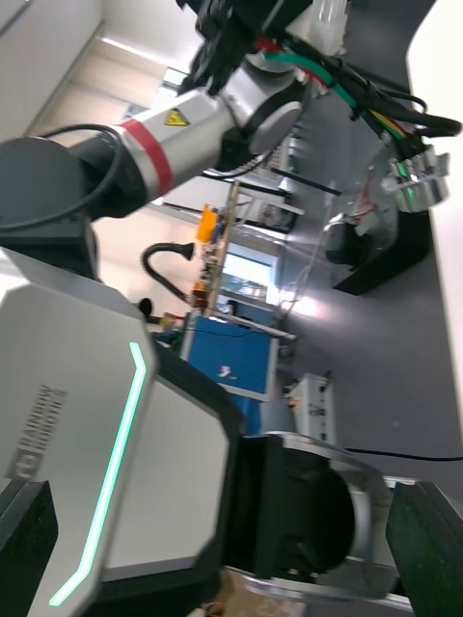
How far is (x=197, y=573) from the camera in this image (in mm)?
286

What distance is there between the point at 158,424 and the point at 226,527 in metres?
0.111

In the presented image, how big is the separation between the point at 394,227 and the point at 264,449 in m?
1.534

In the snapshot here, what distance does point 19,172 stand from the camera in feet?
1.099

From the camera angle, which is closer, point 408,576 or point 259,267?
point 408,576

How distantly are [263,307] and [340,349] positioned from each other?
4.014ft

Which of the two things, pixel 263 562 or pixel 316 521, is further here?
pixel 316 521

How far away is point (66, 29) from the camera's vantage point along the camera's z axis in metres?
3.639

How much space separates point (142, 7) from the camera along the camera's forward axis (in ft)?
12.459

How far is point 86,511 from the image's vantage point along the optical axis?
236 millimetres

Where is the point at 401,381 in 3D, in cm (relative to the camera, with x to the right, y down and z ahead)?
(75.0, 30.6, 161.2)

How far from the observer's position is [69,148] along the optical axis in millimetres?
375

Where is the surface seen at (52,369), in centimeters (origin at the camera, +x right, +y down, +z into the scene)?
(-11.4, 3.9, 24.8)

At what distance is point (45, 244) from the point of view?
1.067ft

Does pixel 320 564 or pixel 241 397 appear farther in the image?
pixel 241 397

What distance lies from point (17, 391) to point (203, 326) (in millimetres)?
2604

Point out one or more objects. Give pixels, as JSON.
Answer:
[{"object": "wires", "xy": [338, 77]}]

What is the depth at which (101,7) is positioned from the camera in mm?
3904
